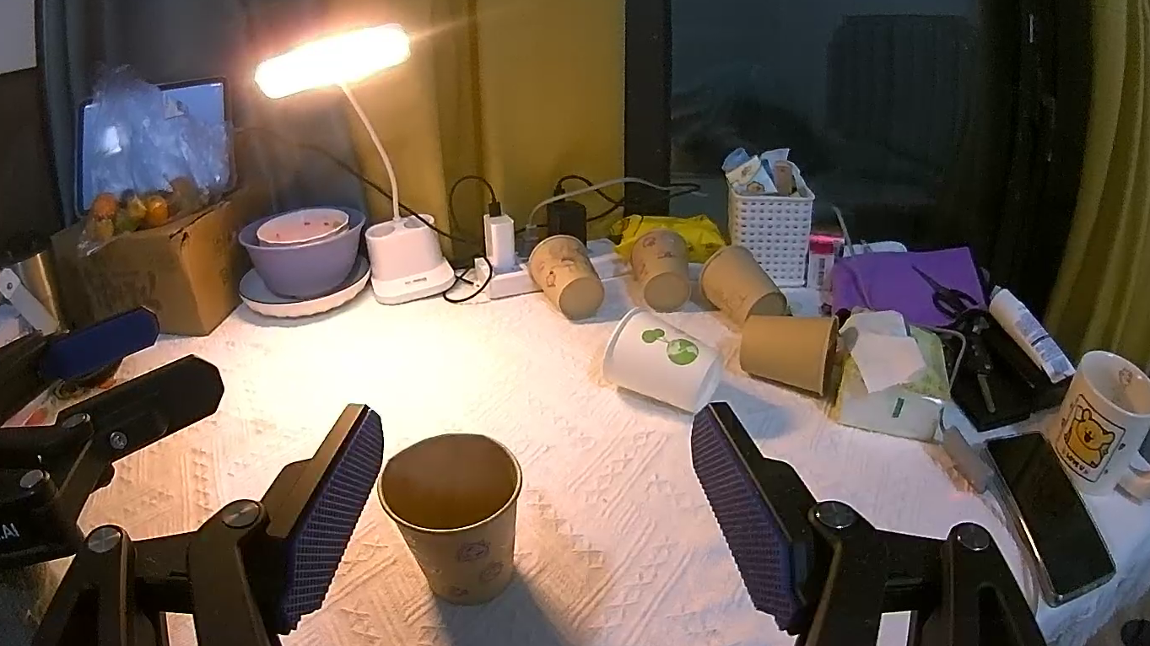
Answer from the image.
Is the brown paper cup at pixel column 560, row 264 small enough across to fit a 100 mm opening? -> Yes
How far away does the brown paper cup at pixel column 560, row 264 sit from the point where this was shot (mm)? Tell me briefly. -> Approximately 563 mm.
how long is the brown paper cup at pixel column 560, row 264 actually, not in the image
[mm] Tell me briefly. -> Somewhere around 101 mm.
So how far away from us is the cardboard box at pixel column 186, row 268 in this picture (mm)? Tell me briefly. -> That's 481 mm.
